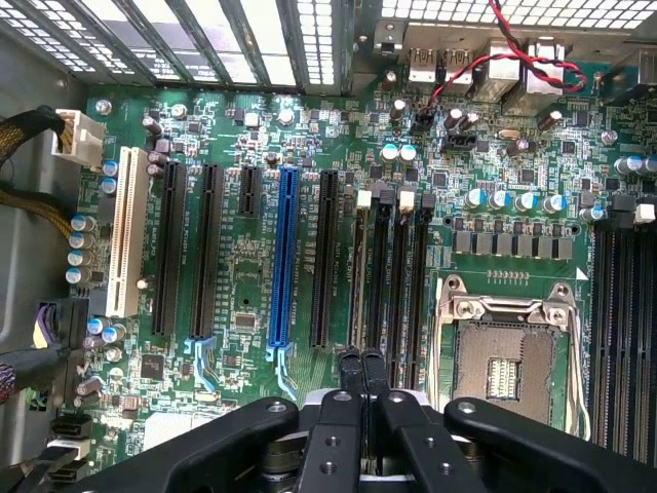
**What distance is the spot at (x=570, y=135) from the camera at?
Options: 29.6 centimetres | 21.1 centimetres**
21.1 centimetres

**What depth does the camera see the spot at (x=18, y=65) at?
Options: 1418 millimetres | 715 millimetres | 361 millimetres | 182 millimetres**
182 millimetres

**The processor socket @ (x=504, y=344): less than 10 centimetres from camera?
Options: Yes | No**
No

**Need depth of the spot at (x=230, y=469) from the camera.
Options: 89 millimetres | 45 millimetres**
89 millimetres

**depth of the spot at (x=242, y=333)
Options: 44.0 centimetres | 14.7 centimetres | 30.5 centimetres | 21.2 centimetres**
21.2 centimetres

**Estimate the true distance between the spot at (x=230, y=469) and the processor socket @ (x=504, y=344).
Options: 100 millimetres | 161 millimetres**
161 millimetres

